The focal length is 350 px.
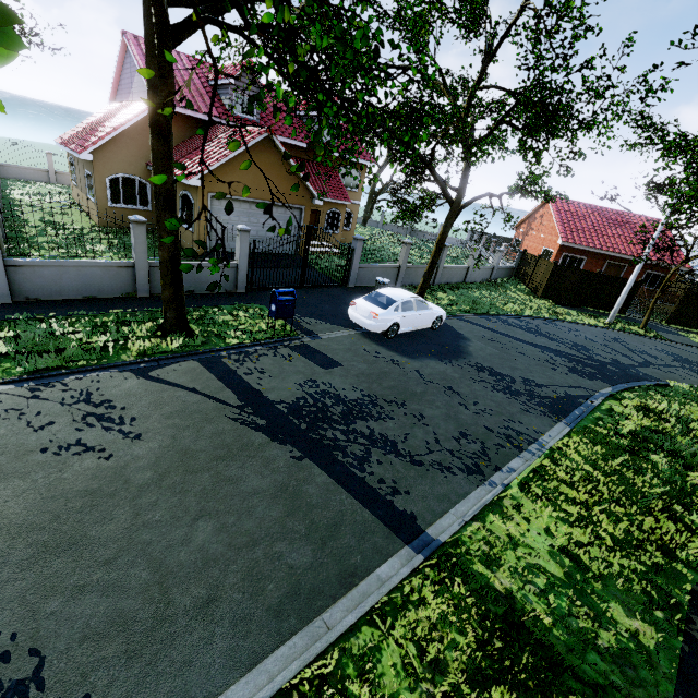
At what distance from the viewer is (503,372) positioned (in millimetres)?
11867

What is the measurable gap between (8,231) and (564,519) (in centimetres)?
2149

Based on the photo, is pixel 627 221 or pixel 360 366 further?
pixel 627 221

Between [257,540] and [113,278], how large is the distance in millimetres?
9742

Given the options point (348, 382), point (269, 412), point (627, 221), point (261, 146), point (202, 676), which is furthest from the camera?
point (627, 221)

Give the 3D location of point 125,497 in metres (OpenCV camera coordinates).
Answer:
(-3.25, 2.17, 5.08)

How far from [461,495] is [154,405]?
6.23 m

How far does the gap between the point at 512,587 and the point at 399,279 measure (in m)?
16.6

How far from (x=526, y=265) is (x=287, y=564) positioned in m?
28.9

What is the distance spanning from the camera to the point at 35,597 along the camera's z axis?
3.83 meters

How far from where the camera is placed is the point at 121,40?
19609mm

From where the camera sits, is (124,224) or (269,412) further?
(124,224)

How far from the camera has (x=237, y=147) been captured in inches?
139

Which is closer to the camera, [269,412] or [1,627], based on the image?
[1,627]

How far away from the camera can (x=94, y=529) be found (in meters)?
4.59

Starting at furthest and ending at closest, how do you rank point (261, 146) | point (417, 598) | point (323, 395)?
point (261, 146)
point (323, 395)
point (417, 598)

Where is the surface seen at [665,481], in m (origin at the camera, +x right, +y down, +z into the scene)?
(6.96, 2.91, 7.67)

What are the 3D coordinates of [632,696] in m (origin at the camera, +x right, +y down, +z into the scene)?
(3.21, 3.94, 3.96)

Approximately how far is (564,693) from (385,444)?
13.8ft

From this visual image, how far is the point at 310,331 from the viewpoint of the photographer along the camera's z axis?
39.0 ft

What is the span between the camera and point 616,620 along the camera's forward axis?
4.76m

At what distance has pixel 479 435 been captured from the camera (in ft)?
27.0

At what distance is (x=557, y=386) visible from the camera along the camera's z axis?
11688 mm
